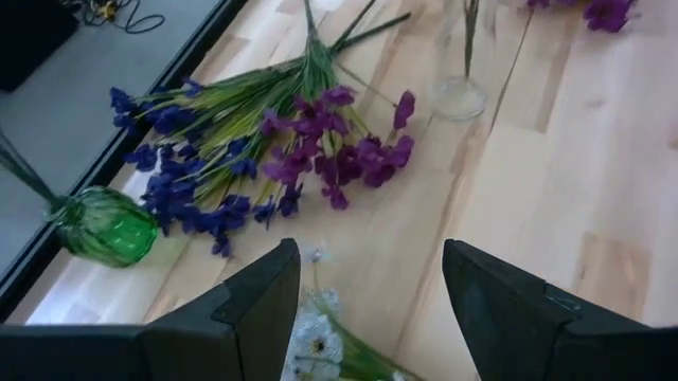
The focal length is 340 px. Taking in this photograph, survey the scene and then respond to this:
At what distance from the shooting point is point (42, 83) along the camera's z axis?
1944 mm

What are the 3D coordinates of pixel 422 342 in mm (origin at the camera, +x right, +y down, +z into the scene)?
(59, 109, 251)

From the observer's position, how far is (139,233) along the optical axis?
321 millimetres

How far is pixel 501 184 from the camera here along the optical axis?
28.9 centimetres

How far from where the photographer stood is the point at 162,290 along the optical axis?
0.312 m

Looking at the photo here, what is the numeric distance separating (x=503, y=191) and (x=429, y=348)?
14.1 cm

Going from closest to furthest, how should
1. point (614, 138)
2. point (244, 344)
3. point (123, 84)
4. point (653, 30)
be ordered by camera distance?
point (244, 344), point (614, 138), point (653, 30), point (123, 84)

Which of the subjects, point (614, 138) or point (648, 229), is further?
point (614, 138)

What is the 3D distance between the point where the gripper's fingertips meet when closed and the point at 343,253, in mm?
185

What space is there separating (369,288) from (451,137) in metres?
0.158

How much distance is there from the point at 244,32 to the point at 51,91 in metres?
2.113

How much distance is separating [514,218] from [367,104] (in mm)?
177

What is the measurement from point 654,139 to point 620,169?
4.1 centimetres

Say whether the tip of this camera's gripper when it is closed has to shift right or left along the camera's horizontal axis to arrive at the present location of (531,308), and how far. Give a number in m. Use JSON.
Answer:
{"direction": "right", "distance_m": 0.026}

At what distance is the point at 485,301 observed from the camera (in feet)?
0.264

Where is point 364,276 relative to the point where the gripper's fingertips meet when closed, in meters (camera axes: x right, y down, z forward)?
(0.009, 0.049, 0.170)

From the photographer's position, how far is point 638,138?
0.925ft

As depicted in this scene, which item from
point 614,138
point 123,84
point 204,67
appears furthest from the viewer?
point 123,84

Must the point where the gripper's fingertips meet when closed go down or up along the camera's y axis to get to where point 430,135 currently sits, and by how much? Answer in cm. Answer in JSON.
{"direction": "up", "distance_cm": 7.3}

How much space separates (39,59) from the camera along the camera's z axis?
6.619 ft

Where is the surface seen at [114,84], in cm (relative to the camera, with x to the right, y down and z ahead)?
(-121.3, -58.7, 181.7)

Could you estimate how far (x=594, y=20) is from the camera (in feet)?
1.076

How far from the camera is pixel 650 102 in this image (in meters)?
0.293

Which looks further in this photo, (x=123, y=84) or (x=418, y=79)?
(x=123, y=84)

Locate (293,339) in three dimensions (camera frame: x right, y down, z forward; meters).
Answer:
(-0.033, 0.099, 0.234)

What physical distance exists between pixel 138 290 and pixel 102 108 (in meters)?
1.859

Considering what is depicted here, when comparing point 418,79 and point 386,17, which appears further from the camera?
point 386,17
